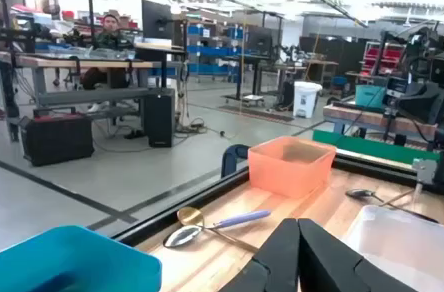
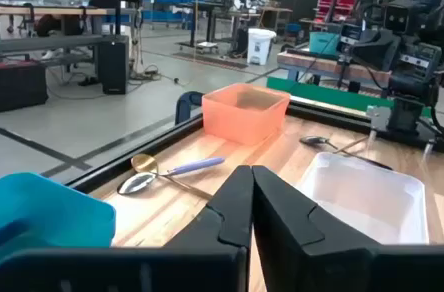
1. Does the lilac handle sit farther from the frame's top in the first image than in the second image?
Yes
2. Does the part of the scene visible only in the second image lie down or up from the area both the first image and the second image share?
Down
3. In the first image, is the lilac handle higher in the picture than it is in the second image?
No
